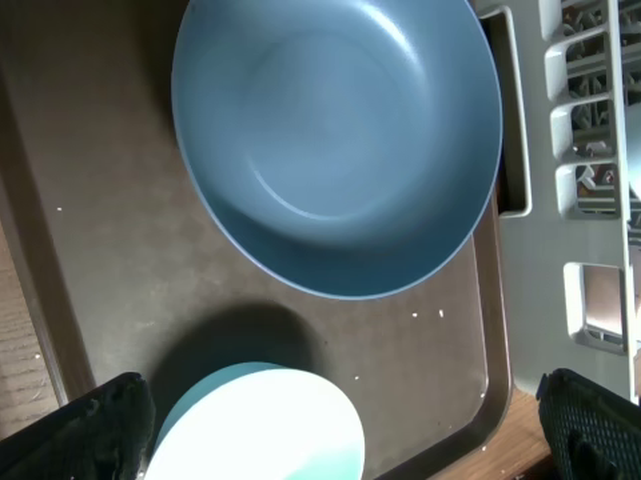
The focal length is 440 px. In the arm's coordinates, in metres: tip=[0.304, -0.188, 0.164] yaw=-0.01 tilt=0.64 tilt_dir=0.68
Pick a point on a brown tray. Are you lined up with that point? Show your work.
Brown tray: at (154, 304)
Spot straight below the gripper: (189, 282)
Error right in the picture: about -0.019 m
Error up in the picture: about -0.011 m
Picture right, in the arm's axes = (cos(yaw), sin(yaw)) = (cos(-0.01), sin(-0.01)) = (1.000, -0.010)
Picture up, in the arm's axes = (-sin(yaw), cos(yaw)) = (0.010, 1.000)
Move = error right * picture right + error up * picture up = -0.019 * (1.000, -0.010) + (-0.011) * (0.010, 1.000) = (-0.019, -0.011) m
New position = tip + move = (0.304, -0.188) + (-0.019, -0.011) = (0.285, -0.199) m
Distance to move = sqrt((-0.019)^2 + (-0.011)^2) = 0.022 m
Lined up (within 0.02 m)? 0.022 >= 0.02, so no
